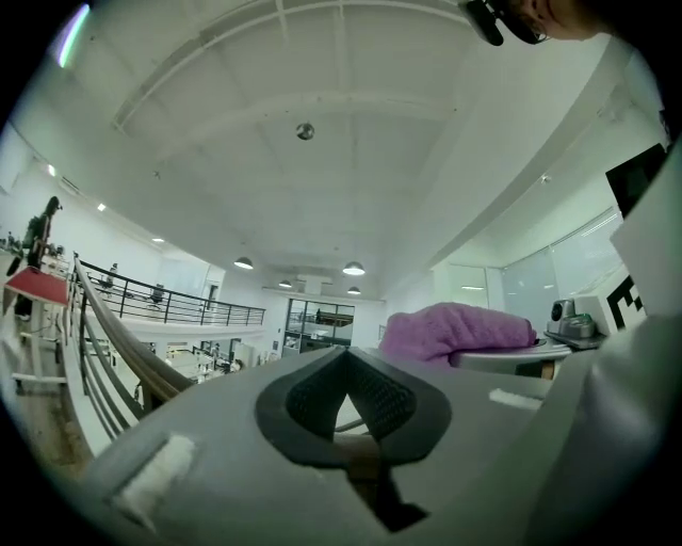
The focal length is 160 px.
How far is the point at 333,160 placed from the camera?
95.85 inches

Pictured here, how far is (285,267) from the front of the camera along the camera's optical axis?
7.437 m

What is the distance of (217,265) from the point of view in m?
4.506

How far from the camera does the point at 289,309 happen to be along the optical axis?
25.390 feet

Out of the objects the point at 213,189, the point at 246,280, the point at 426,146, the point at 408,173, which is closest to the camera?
the point at 426,146

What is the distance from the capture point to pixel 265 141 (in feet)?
6.792

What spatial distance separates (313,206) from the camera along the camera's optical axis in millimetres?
3556

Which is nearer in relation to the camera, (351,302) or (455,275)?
(455,275)

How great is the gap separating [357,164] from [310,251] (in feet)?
12.068

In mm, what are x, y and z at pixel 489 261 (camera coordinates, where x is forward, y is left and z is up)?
(2585, -2971, 146)

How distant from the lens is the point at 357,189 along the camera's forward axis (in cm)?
297.9

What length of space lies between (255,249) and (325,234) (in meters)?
3.319

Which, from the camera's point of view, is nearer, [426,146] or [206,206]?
[426,146]

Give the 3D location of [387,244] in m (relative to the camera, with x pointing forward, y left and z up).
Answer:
(4.682, -1.335, 0.729)

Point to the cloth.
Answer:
(454, 328)

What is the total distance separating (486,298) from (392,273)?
270.8cm

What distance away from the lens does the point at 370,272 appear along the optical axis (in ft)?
22.596

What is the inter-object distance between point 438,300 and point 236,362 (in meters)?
8.724
